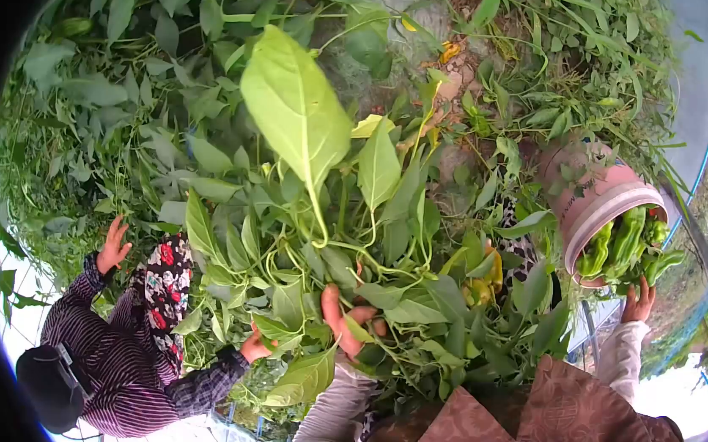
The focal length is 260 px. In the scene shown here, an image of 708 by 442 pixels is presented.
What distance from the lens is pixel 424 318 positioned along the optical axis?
0.781 feet

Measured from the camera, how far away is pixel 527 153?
2.066 ft

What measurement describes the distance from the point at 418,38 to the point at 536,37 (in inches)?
10.22

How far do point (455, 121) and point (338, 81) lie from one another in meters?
0.297

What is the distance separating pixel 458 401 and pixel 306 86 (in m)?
0.218

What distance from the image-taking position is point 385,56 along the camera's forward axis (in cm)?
47.2

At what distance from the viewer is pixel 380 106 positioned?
602 millimetres

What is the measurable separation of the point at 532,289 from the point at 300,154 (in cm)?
28.2

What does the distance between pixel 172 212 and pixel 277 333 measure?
0.793 ft

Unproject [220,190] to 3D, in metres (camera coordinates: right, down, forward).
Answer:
(-0.172, -0.037, 0.301)

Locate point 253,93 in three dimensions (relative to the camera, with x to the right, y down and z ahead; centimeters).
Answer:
(-6.6, -8.1, 14.4)

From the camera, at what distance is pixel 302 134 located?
6.10 inches

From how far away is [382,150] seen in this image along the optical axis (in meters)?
0.231

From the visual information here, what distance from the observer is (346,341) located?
291mm

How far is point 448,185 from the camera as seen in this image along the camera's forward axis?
75.3 centimetres

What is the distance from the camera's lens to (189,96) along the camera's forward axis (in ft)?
1.061

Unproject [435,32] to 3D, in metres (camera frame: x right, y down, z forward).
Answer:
(0.169, -0.417, 0.442)
